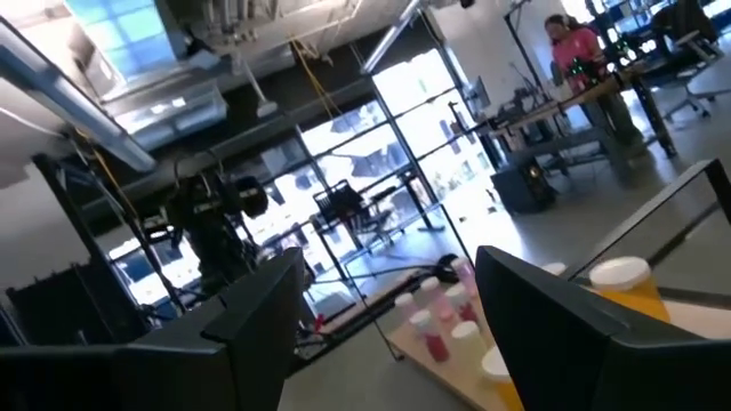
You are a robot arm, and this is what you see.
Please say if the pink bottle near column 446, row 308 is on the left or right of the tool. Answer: Right
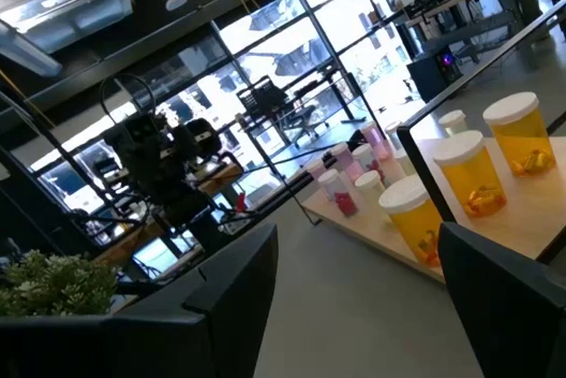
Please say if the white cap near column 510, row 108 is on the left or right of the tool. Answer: Right
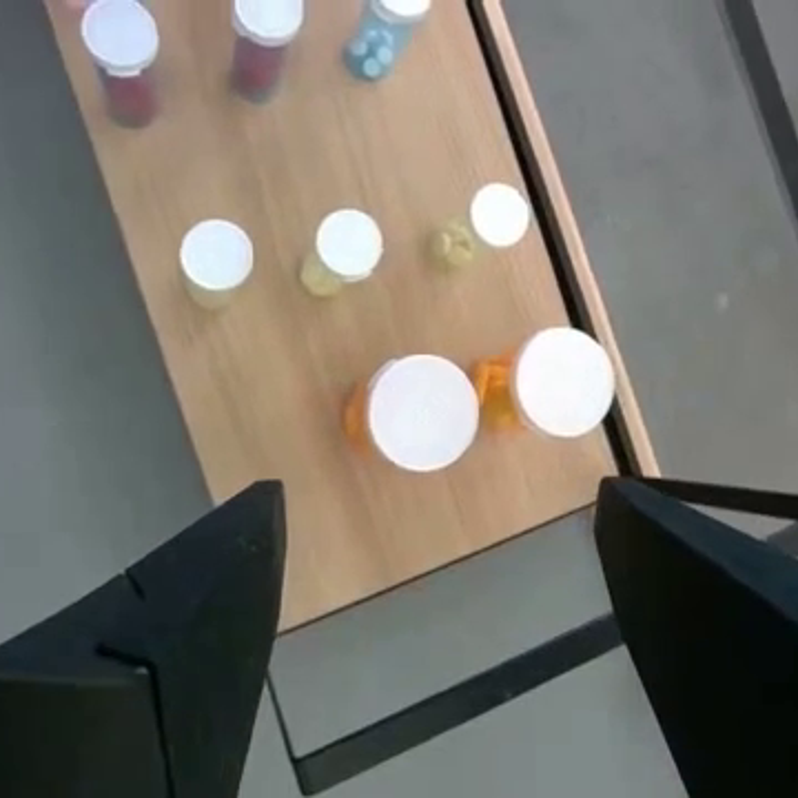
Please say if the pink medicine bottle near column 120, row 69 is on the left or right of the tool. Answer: Left
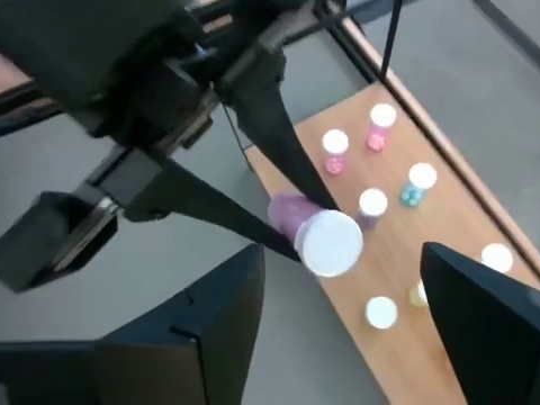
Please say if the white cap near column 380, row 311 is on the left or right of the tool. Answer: Right
